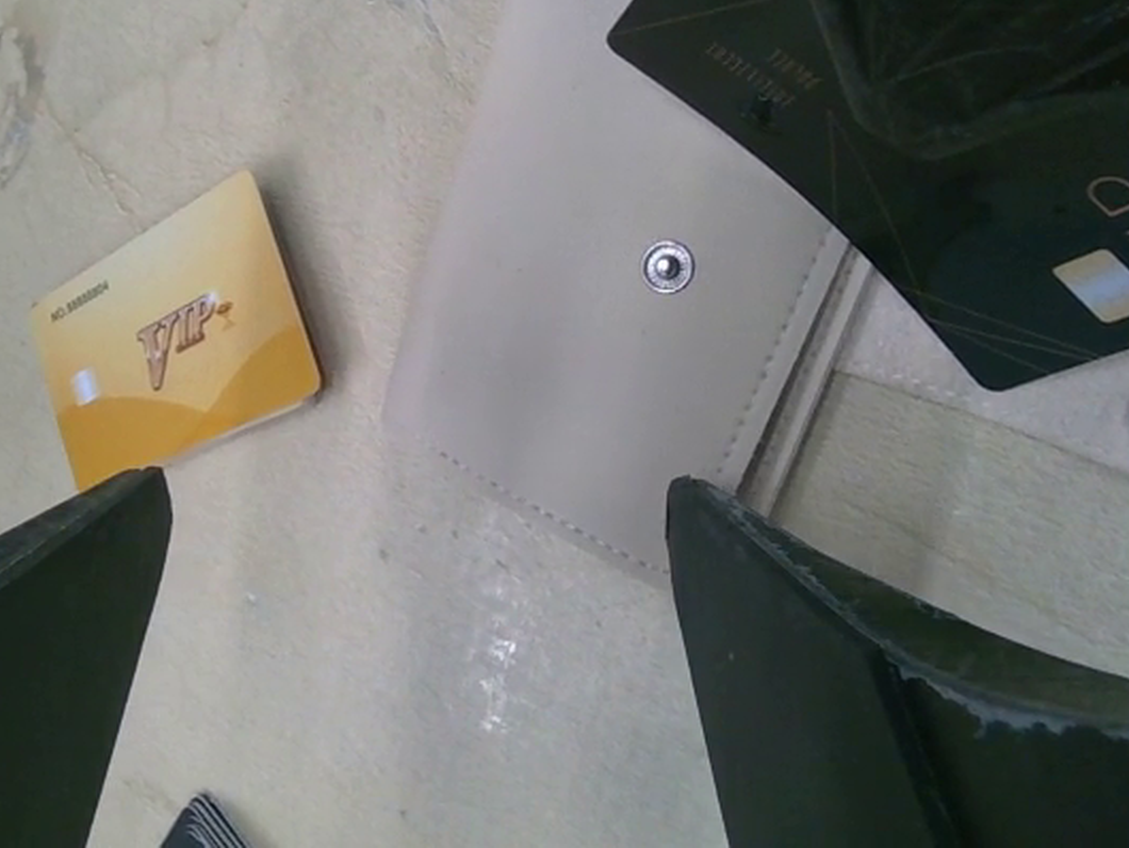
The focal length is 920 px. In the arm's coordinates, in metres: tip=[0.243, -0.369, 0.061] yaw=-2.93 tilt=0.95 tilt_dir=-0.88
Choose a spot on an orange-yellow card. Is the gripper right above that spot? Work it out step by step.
Orange-yellow card: at (169, 331)
Where the gripper would land: (510, 466)
Offset right in the image: about -0.095 m
Offset up in the image: about 0.024 m
Image right, in the arm's axes = (cos(yaw), sin(yaw)) = (cos(-2.93), sin(-2.93)) = (-0.978, -0.210)
Image up, in the arm's axes = (-sin(yaw), cos(yaw)) = (0.210, -0.978)
Move = offset right * image right + offset up * image up = -0.095 * (-0.978, -0.210) + 0.024 * (0.210, -0.978) = (0.098, -0.004) m
New position = tip + move = (0.243, -0.369) + (0.098, -0.004) = (0.341, -0.373) m
Distance to move = sqrt(0.098^2 + (-0.004)^2) = 0.098 m
Lined up (within 0.02 m)? 0.098 >= 0.02, so no
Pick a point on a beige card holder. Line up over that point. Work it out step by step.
Beige card holder: at (627, 278)
Where the gripper would land: (510, 466)
Offset right in the image: about 0.024 m
Offset up in the image: about 0.035 m
Image right, in the arm's axes = (cos(yaw), sin(yaw)) = (cos(-2.93), sin(-2.93)) = (-0.978, -0.210)
Image up, in the arm's axes = (-sin(yaw), cos(yaw)) = (0.210, -0.978)
Move = offset right * image right + offset up * image up = 0.024 * (-0.978, -0.210) + 0.035 * (0.210, -0.978) = (-0.016, -0.039) m
New position = tip + move = (0.243, -0.369) + (-0.016, -0.039) = (0.227, -0.408) m
Distance to move = sqrt((-0.016)^2 + (-0.039)^2) = 0.042 m
Lined up before moving (within 0.02 m)? 0.042 >= 0.02, so no
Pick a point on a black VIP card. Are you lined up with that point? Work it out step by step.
Black VIP card: at (1104, 231)
Where the gripper would land: (510, 466)
Offset right in the image: about 0.093 m
Offset up in the image: about 0.040 m
Image right, in the arm's axes = (cos(yaw), sin(yaw)) = (cos(-2.93), sin(-2.93)) = (-0.978, -0.210)
Image up, in the arm's axes = (-sin(yaw), cos(yaw)) = (0.210, -0.978)
Move = offset right * image right + offset up * image up = 0.093 * (-0.978, -0.210) + 0.040 * (0.210, -0.978) = (-0.083, -0.059) m
New position = tip + move = (0.243, -0.369) + (-0.083, -0.059) = (0.160, -0.428) m
Distance to move = sqrt((-0.083)^2 + (-0.059)^2) = 0.102 m
Lined up (within 0.02 m)? 0.102 >= 0.02, so no
